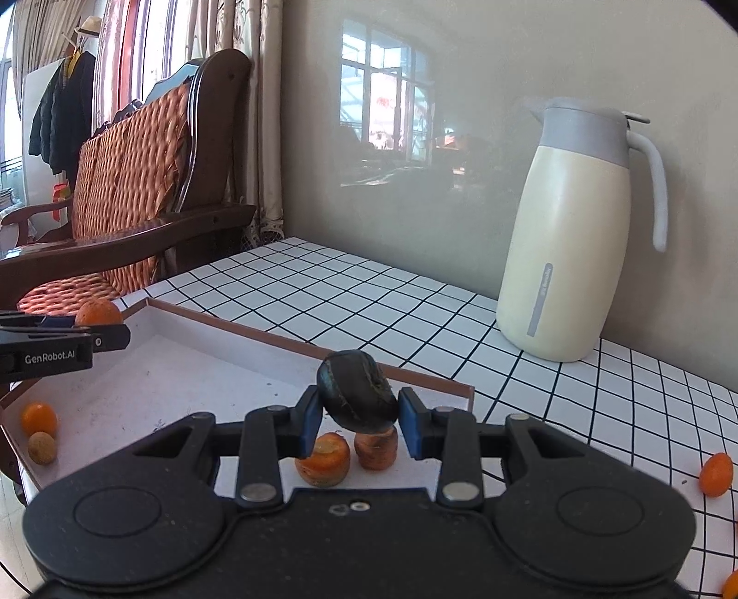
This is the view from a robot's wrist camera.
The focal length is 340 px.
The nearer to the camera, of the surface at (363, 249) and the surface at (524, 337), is the surface at (524, 337).
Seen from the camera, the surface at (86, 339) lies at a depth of 15 cm.
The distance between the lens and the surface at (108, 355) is 28 cm.
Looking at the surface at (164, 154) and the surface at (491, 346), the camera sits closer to the surface at (491, 346).
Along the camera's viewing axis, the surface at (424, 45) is 41 cm out.
